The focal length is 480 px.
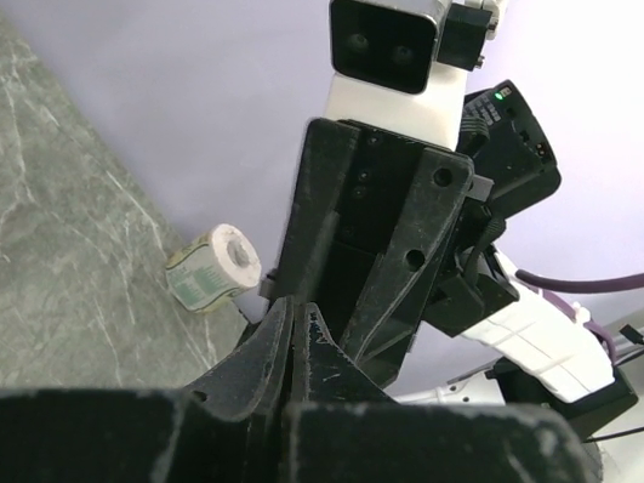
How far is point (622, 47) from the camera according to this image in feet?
1.966

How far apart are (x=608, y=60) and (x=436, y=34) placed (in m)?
0.561

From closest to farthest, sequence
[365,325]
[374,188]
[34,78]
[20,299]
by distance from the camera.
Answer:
[365,325] → [374,188] → [20,299] → [34,78]

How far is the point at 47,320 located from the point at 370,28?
1.453 feet

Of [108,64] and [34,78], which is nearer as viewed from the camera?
[34,78]

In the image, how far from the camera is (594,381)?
41.3 cm

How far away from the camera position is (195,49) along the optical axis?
0.660m

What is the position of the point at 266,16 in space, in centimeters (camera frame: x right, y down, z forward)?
(-7.4, -29.7, 63.3)

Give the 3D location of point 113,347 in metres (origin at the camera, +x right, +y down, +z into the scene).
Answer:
(-0.233, 0.119, 0.523)

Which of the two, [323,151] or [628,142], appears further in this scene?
[628,142]

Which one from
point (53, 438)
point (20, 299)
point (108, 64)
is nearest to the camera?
point (53, 438)

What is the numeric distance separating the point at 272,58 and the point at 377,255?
1.727ft

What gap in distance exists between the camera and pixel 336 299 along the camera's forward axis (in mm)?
212

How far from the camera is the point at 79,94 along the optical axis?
0.683 metres

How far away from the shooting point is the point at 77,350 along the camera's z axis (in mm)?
483

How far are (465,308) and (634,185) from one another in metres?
0.519

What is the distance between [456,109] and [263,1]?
20.06 inches

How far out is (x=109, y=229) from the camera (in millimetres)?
608

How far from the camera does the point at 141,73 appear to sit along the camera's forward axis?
26.82 inches

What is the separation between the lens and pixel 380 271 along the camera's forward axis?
18.2cm

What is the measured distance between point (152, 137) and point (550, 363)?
61.0cm

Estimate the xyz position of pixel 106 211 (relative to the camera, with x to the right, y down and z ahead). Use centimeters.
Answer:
(-28.2, -3.9, 61.8)
